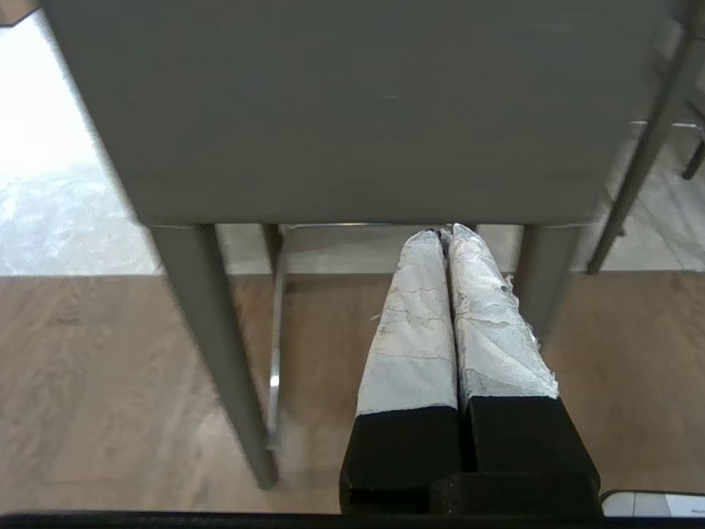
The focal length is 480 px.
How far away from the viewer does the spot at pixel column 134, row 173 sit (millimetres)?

335 mm

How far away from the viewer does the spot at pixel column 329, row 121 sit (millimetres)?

305 mm

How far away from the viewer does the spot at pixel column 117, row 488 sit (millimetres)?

742 mm

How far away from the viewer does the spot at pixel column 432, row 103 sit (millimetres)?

293 mm

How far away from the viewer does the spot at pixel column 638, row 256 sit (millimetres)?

1021 mm

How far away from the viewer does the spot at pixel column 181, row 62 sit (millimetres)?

281 mm

